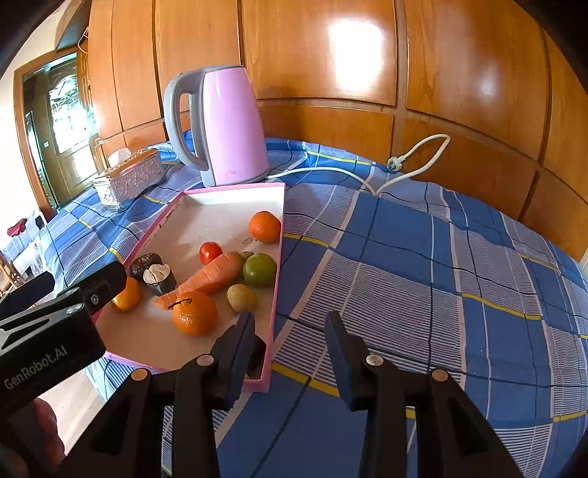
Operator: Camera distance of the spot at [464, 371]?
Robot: Looks like 14.2cm.
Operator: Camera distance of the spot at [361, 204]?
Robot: Looks like 33.8cm.
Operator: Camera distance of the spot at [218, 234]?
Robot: Looks like 29.8cm.
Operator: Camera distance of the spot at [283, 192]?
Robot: Looks like 34.5cm.
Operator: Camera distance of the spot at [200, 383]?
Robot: Looks like 6.3cm.
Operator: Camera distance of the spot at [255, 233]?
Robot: Looks like 26.3cm.
